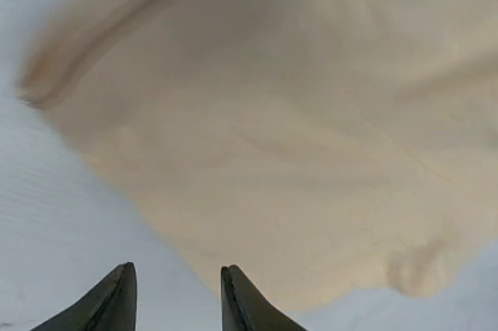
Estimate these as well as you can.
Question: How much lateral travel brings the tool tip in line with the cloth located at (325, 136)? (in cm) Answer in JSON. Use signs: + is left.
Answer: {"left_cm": -6.0}

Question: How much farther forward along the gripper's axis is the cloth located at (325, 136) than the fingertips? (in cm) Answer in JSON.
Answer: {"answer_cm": 8.2}

